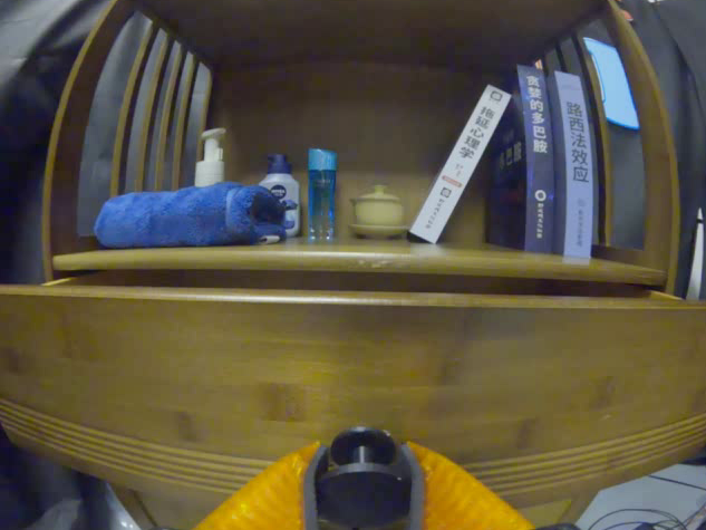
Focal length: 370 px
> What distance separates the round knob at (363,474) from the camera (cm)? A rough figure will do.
Roughly 10cm from the viewpoint.
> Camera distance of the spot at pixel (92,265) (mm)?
That's 242mm.
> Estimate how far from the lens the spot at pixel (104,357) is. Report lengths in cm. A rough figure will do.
It's roughly 13cm from the lens.
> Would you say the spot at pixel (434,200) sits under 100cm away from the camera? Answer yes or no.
yes
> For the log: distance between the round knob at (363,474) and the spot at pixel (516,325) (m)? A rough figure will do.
Best guess: 0.08m.
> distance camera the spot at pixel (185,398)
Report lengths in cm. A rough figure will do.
I'd say 13cm.
